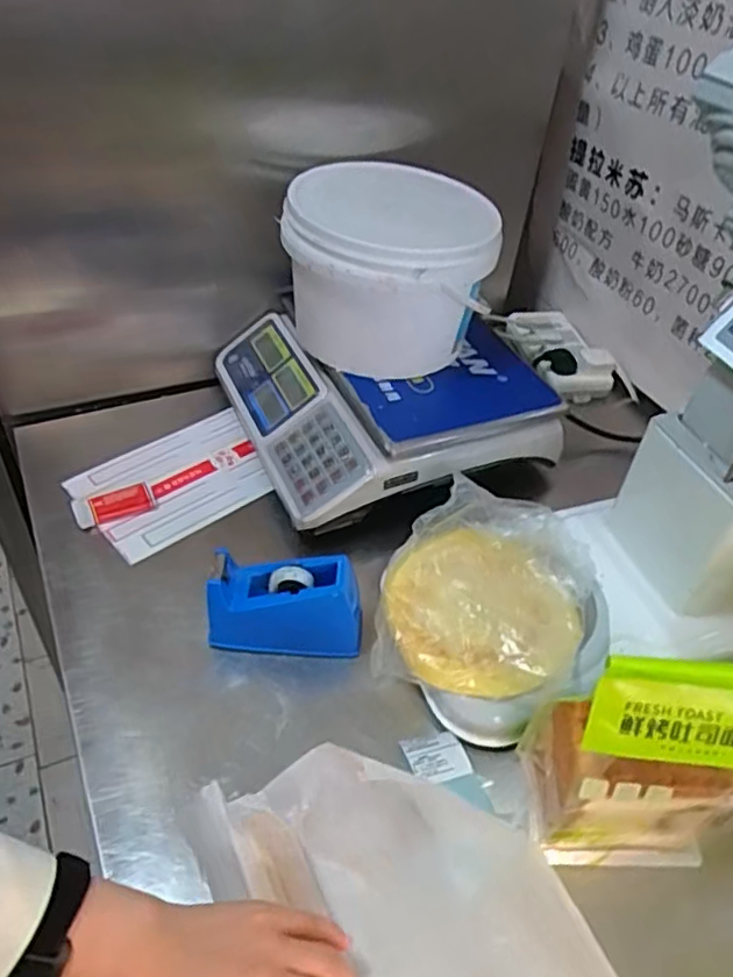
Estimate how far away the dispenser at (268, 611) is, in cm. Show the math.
Opposite edges: (206, 601), (361, 607)
Actual size ≈ 14.5 cm
Size in the image = √((361 − 206)² + (607 − 601)²) = 155 px
Focal length ≈ 710 px
Distance from the camera = focal length × actual size ÷ size in the image = 710 × 14.5 ÷ 155 = 66.4 cm
